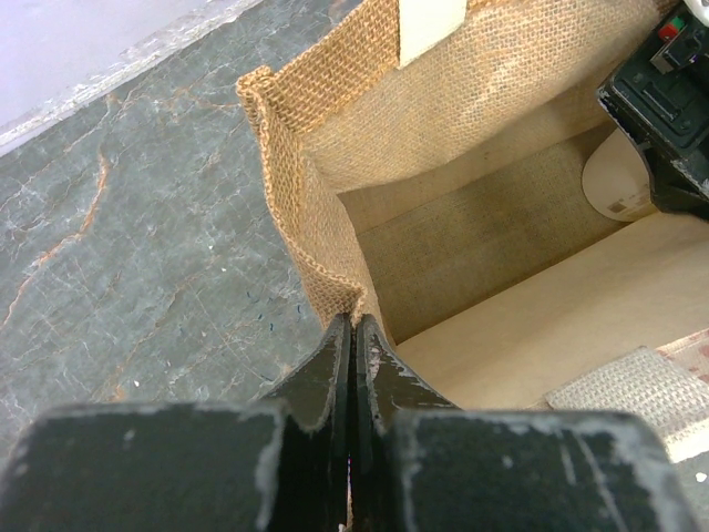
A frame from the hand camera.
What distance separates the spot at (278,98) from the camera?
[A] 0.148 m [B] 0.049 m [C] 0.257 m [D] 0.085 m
[A]
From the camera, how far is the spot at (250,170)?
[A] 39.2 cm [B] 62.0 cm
[A]
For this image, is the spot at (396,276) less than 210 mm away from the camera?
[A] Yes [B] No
[B]
